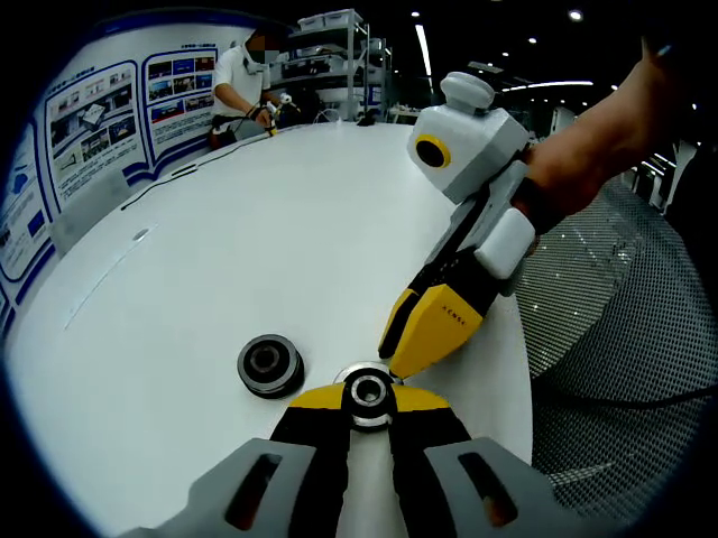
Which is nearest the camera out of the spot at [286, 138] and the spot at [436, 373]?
The spot at [436, 373].
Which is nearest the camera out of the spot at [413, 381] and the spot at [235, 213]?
The spot at [413, 381].
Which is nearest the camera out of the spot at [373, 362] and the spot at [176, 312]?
The spot at [373, 362].
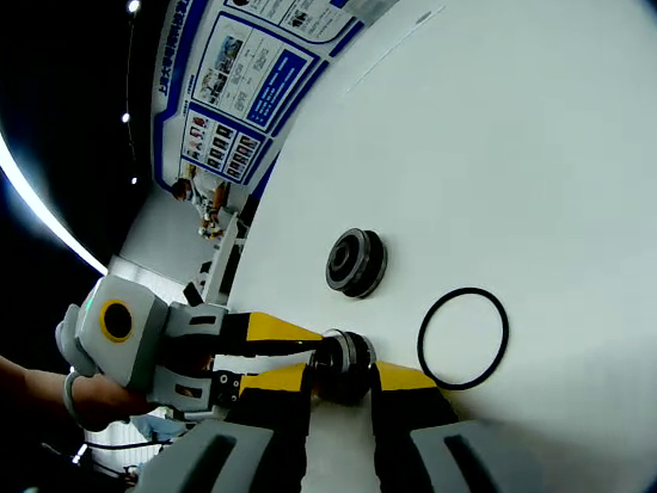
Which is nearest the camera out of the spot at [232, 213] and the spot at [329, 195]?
The spot at [329, 195].
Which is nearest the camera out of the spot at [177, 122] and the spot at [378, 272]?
The spot at [378, 272].
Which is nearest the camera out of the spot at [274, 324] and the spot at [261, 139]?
The spot at [274, 324].
